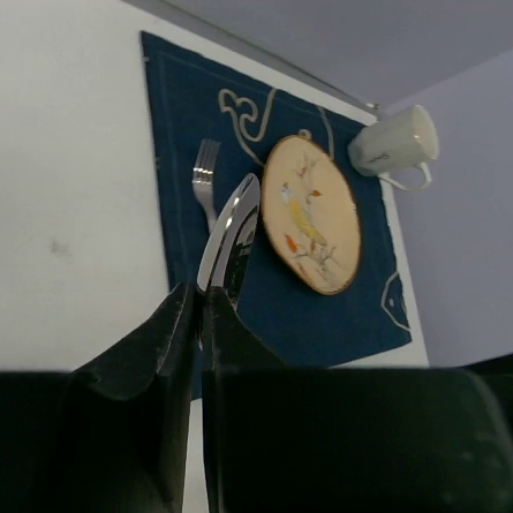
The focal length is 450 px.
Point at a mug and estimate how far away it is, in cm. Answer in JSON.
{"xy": [400, 141], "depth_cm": 62.8}
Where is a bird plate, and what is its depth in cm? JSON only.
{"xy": [308, 206], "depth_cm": 57.6}
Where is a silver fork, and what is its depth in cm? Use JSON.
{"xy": [203, 172], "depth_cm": 46.7}
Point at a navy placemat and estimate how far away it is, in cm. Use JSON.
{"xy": [201, 98], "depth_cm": 49.4}
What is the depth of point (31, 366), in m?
0.31
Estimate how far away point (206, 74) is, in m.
0.51
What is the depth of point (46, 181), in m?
0.35
